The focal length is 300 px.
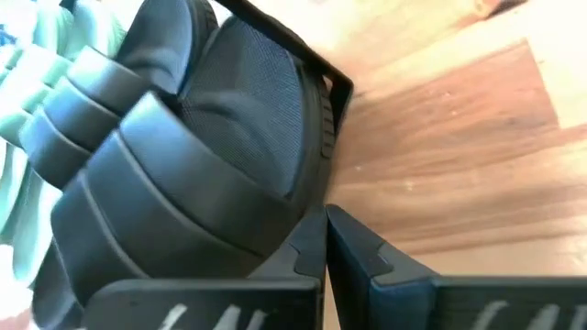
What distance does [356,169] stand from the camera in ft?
0.430

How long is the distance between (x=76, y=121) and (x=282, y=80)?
10.9 centimetres

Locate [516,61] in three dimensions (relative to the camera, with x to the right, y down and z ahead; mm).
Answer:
(75, -36, 102)

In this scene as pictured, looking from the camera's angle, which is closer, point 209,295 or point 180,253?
point 209,295

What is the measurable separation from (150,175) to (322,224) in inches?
2.64

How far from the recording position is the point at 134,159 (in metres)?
0.113

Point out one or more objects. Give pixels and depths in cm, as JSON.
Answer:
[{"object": "black slide", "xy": [203, 156], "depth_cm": 10.6}]

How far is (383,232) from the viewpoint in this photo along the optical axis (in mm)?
121

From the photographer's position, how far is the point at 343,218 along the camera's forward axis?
9.1 cm

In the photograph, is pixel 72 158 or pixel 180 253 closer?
pixel 180 253

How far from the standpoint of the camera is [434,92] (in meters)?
0.117

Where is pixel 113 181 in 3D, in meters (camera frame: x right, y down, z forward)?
(-0.072, 0.006, 0.114)

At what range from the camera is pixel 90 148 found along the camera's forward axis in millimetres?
149

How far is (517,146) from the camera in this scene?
9.9 centimetres

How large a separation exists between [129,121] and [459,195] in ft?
0.428

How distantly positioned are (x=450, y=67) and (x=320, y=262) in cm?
9.4

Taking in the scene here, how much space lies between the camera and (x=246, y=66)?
150 millimetres

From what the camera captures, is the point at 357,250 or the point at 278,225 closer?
the point at 357,250
